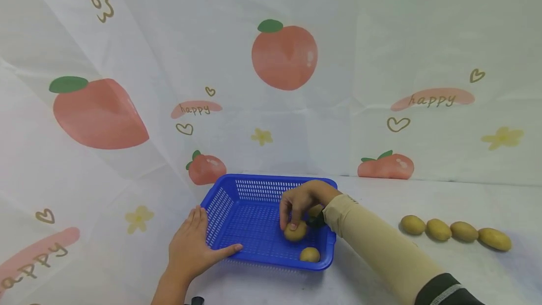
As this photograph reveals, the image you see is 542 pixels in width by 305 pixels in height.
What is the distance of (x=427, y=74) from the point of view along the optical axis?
47.1 centimetres

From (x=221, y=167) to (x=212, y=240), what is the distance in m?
0.299

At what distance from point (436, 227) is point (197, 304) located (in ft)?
1.837

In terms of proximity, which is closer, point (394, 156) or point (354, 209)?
point (354, 209)

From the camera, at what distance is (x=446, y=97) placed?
49.7 centimetres

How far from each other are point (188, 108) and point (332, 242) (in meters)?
0.551

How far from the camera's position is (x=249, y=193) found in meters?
0.704

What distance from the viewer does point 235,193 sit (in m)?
0.703

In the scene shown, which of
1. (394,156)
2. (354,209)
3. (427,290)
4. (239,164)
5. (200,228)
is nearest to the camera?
(427,290)

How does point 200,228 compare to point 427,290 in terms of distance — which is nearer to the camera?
point 427,290

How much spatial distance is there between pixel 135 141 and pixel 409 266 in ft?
1.846

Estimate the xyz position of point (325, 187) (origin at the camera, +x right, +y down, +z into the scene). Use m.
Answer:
(0.121, 0.087, 0.506)

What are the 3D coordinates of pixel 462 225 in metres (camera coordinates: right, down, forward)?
(0.432, 0.183, 0.496)

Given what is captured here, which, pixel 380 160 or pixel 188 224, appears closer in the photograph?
pixel 188 224

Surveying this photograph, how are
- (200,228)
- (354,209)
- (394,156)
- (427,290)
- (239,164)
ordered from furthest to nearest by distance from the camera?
(239,164)
(394,156)
(200,228)
(354,209)
(427,290)

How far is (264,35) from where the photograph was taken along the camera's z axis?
1.670ft

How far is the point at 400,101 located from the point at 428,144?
0.166 meters

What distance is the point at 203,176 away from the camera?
0.834 m

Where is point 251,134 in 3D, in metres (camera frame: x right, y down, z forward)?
(-0.062, -0.062, 0.720)

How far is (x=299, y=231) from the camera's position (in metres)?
0.531

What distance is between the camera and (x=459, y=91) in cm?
48.3

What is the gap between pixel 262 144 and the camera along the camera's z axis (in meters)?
0.735

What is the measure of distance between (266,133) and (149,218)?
1.299ft
